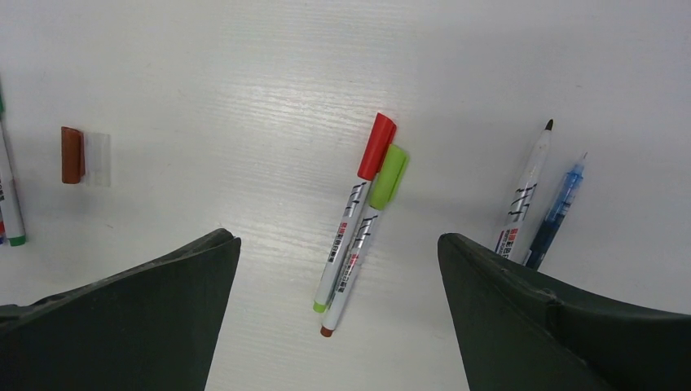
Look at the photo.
Question: So how much further back is point column 261, row 361 than point column 626, row 287, then in mm?
Answer: Roughly 52 millimeters farther from the camera.

Question: Estimate the camera's range to point column 231, row 243. Measure in mm.
Answer: 139 millimeters or so.

Question: Please report the distance between the lens and point column 231, row 138. Measure in mm.
Answer: Its depth is about 244 millimeters.

Question: Which would the camera see as farther away: point column 114, row 294 or point column 302, row 28?
Answer: Point column 302, row 28, by depth.

Question: Can you tell how far point column 271, row 180 is from the camera in mm?
Answer: 244 millimeters, roughly.

